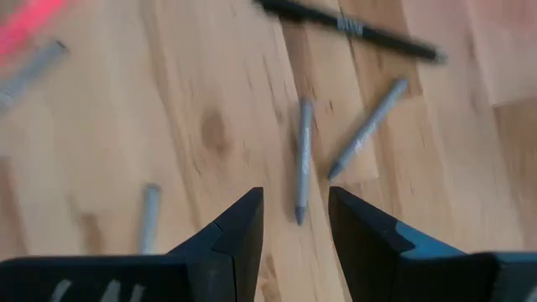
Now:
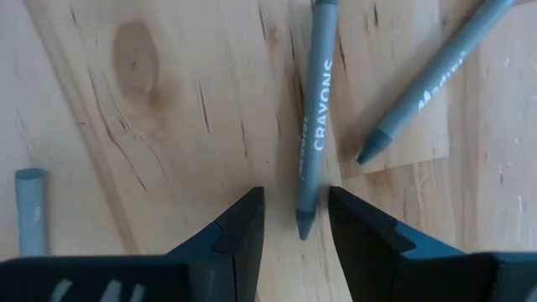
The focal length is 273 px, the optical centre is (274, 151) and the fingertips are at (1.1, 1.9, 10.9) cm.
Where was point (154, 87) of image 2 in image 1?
[221, 143]
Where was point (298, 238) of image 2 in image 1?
[297, 224]
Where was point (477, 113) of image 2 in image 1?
[390, 154]
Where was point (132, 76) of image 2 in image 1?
[209, 137]
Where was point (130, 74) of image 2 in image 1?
[208, 136]
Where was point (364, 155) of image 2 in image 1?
[330, 175]
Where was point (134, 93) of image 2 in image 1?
[210, 146]
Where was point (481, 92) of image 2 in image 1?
[391, 143]
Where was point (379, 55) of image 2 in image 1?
[334, 124]
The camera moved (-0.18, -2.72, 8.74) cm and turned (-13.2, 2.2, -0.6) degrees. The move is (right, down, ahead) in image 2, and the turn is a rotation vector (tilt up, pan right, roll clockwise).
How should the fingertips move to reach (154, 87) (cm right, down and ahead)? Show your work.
Same point in image 1: (221, 143)
Lens distortion: small
With the camera's turn undone = (221, 143) rotated by (13.2, -2.2, 0.6) degrees = (208, 77)
Disparity in x = 208 - 154 = 54 px
Pixels from centre = 208 - 274 = -66 px
Depth = (focal length * move right - pixels from centre * move ahead) / disparity = (273 * (-0.18) - (-66) * 8.74) / 54 = (-49.14 - (-576.84)) / 54 = 527.7 / 54 = 9.8 cm
Right of the camera = (x - centre x) * depth / focal length = (154 - 274) * 9.8 / 273 = -4.3 cm
Down from the camera = (y - centre y) * depth / focal length = (87 - 151) * 9.8 / 273 = -2.3 cm
Offset = (right, down, depth) - fingertips = (-4.3, -2.3, 9.8) - (1.1, 1.9, 10.9) = (-5.4, -4.2, -1.1) cm
If I closed now, would that point be between the fingertips? no
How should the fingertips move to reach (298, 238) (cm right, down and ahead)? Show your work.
Same point in image 1: (297, 224)
Lens distortion: small
With the camera's turn undone = (297, 224) rotated by (13.2, -2.2, 0.6) degrees = (285, 160)
Disparity in y = 160 - 238 = -78 px
Pixels from centre = 160 - 151 = 9 px
Depth = (focal length * move down - pixels from centre * move ahead) / disparity = (273 * (-2.72) - 9 * 8.74) / (-78) = (-742.56 - 78.66) / (-78) = -821.22 / (-78) = 10.5 cm
Right of the camera = (x - centre x) * depth / focal length = (298 - 274) * 10.5 / 273 = 0.9 cm
Down from the camera = (y - centre y) * depth / focal length = (238 - 151) * 10.5 / 273 = 3.3 cm
Offset = (right, down, depth) - fingertips = (0.9, 3.3, 10.5) - (1.1, 1.9, 10.9) = (-0.2, 1.4, -0.4) cm
If I closed now, would that point be between the fingertips? maybe
